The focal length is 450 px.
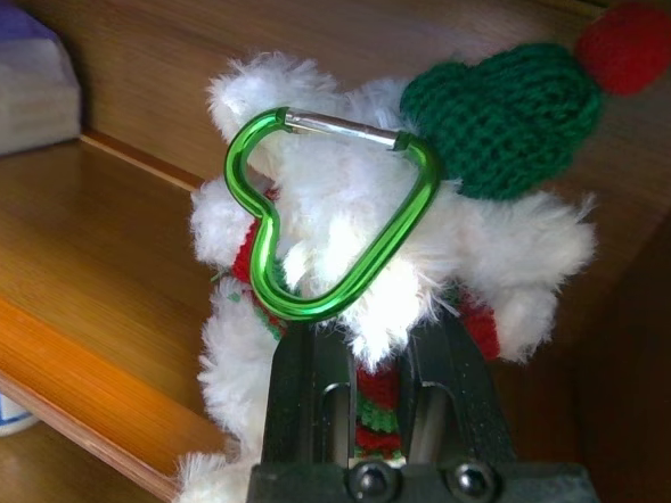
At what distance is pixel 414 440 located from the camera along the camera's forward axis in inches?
3.03

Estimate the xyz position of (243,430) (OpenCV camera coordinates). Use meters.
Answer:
(-0.022, 0.042, 0.105)

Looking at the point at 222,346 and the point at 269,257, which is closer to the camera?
the point at 269,257

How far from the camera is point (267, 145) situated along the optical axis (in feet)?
0.325

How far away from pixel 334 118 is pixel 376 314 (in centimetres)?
4.0

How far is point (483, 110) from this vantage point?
8.9 centimetres

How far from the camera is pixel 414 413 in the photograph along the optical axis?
0.076 metres

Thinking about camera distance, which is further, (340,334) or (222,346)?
(222,346)

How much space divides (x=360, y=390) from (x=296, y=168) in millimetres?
45

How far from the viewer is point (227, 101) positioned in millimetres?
103

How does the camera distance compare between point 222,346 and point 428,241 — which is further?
point 222,346

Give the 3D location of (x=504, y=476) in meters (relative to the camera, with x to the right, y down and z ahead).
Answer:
(0.023, 0.031, 0.061)

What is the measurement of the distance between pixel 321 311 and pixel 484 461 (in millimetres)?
34

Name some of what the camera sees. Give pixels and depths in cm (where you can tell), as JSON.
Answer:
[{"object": "purple box", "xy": [16, 73]}, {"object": "green heart-shaped clip", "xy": [337, 215], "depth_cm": 8.2}, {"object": "toy", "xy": [490, 238], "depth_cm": 8.6}]

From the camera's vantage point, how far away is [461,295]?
88 mm

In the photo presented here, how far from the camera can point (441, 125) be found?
0.086m

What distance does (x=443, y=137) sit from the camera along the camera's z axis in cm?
8.4

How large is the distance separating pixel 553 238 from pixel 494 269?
1.4 centimetres
